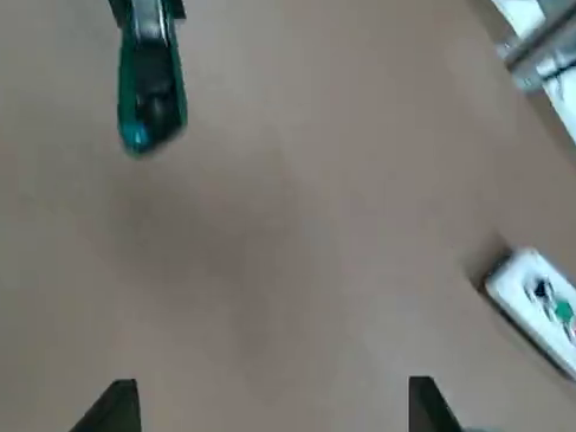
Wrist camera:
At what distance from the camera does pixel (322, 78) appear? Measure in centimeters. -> 63.3
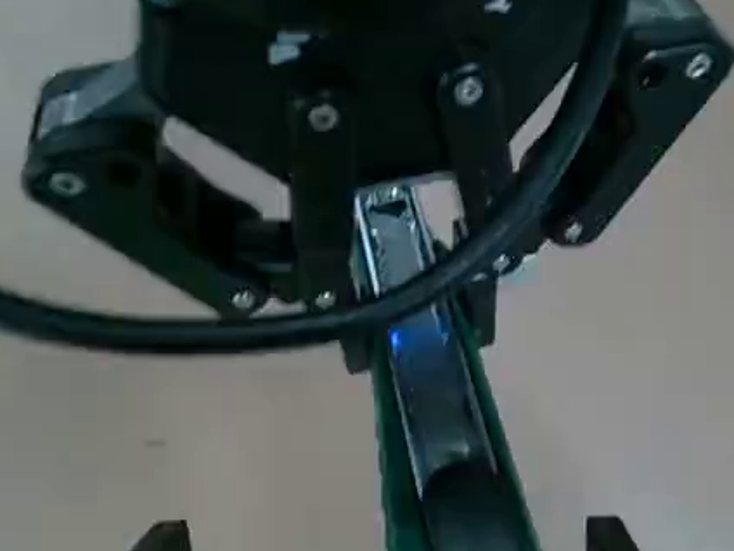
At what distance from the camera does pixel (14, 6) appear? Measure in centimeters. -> 64.3
